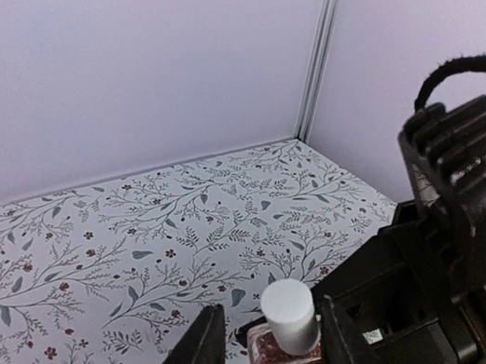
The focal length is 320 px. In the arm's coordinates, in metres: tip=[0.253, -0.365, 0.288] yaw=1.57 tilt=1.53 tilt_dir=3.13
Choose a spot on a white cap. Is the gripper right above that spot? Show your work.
White cap: pixel (288, 313)
Going straight down, the gripper lands at: (273, 319)
Gap right in the image ≈ 0.002 m
Gap up in the image ≈ -0.005 m
Image right, in the arm's axes = (cos(yaw), sin(yaw)) = (cos(1.57), sin(1.57)) = (0.001, 1.000)
Image up, in the arm's axes = (-sin(yaw), cos(yaw)) = (-1.000, 0.001)
Move = gap right × image right + gap up × image up = 0.002 × (0.001, 1.000) + (-0.005) × (-1.000, 0.001) = (0.005, 0.002) m
Goal = tip + move = (0.253, -0.365) + (0.005, 0.002) = (0.258, -0.363) m
Length of the move = √(0.005² + 0.002²) = 0.005 m
Lined up (within 0.02 m)? 0.005 < 0.02, so yes
